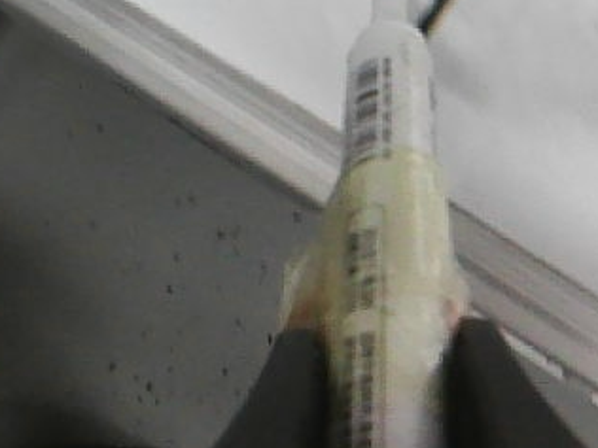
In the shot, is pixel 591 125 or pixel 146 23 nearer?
pixel 591 125

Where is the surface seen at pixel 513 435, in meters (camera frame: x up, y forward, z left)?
(-0.019, 0.086, -0.020)

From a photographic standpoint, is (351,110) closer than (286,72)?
Yes

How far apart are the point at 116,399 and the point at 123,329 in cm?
7.7

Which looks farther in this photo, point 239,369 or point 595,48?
point 239,369

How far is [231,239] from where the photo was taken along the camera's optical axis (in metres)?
1.10

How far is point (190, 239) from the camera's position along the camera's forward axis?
43.74 inches

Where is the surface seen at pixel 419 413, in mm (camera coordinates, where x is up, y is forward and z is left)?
(-20, 99, -13)

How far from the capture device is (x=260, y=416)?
0.09 meters

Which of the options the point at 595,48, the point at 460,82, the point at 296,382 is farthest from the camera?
the point at 460,82

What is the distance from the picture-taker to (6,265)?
3.747 ft

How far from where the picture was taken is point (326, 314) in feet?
0.37

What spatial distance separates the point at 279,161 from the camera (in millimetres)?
225

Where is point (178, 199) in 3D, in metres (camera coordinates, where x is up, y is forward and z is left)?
(0.030, 1.122, 0.143)

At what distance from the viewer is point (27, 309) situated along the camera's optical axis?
112.7 cm

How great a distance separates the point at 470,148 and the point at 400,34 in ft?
0.18

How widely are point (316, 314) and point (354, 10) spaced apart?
9.5cm

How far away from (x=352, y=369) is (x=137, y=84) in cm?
14.8

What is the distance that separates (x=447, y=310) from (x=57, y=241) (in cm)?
107.0

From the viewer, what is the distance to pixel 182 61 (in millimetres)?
227

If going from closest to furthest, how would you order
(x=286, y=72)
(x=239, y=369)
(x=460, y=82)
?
(x=460, y=82)
(x=286, y=72)
(x=239, y=369)

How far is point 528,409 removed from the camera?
0.299 ft

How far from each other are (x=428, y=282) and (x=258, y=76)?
0.12 metres
